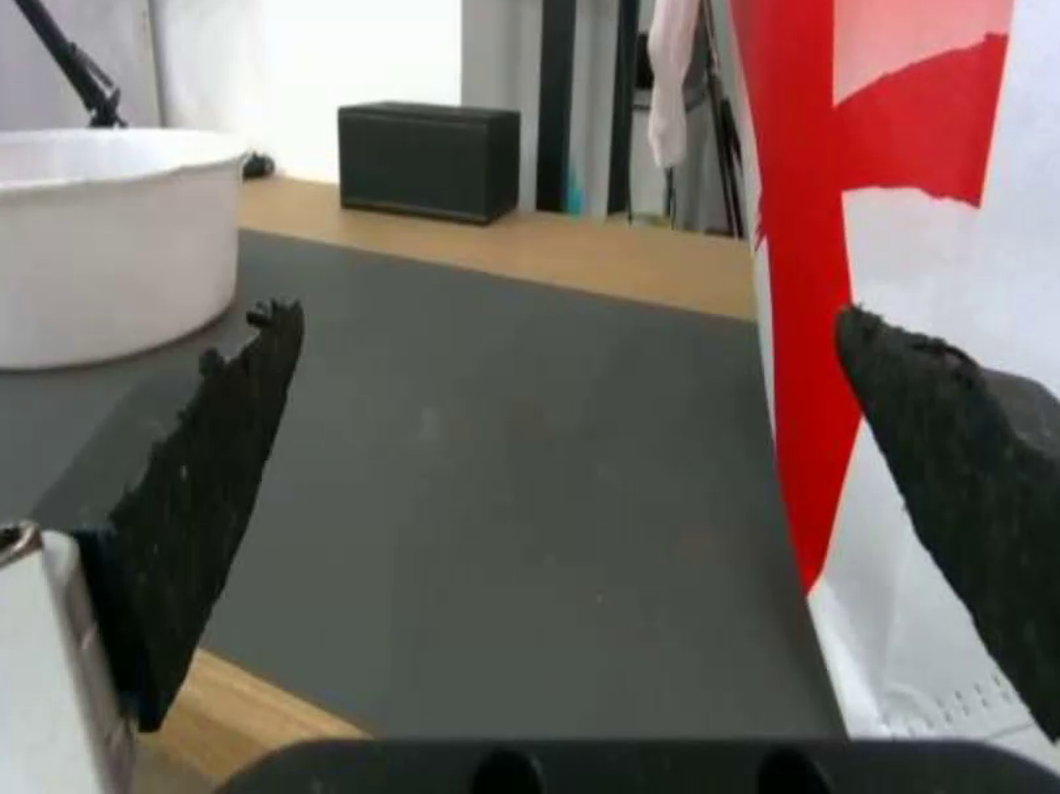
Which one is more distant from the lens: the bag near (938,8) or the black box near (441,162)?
black box
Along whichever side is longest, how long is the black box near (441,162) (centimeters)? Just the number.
22.4
